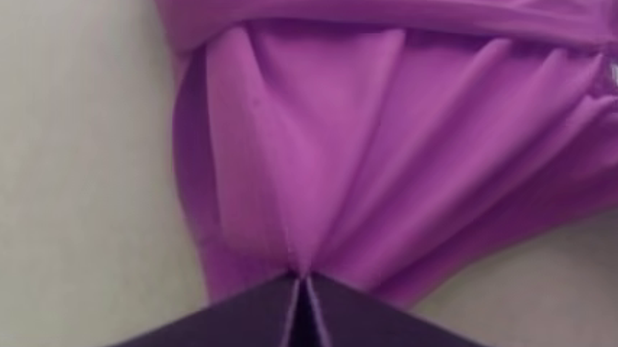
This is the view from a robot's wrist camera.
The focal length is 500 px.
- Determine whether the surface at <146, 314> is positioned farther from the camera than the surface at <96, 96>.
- No.
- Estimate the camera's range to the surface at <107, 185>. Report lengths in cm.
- About 23.5 cm.
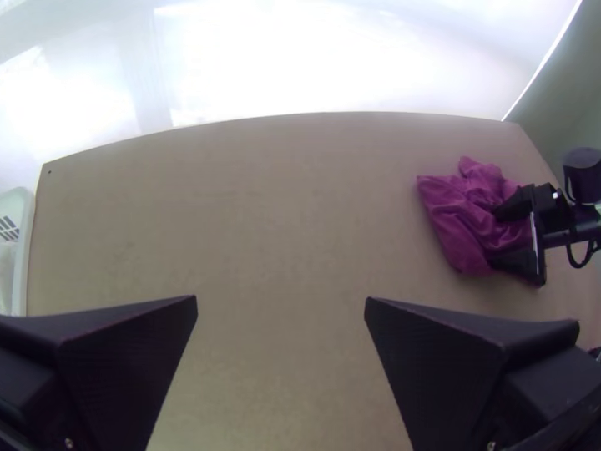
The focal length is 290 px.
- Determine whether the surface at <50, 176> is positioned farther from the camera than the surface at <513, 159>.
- No.
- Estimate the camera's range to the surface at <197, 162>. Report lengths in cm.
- About 39.1 cm.
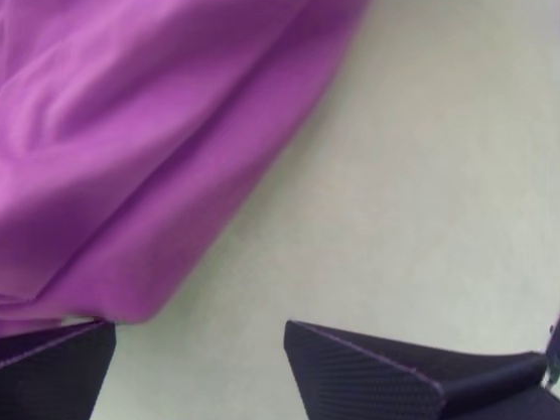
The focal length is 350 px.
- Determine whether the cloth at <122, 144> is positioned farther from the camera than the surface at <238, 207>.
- No.
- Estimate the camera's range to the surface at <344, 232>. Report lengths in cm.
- About 15.5 cm.
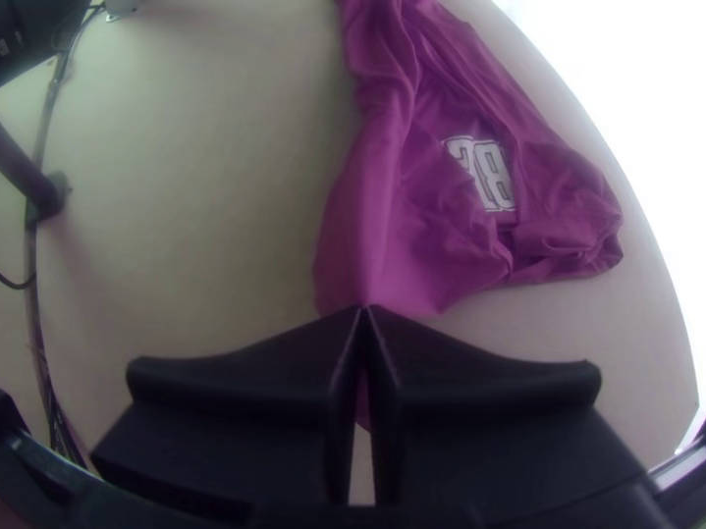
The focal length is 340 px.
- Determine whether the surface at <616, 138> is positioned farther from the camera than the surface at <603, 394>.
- Yes.
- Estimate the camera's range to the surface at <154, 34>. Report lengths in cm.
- About 29.7 cm.
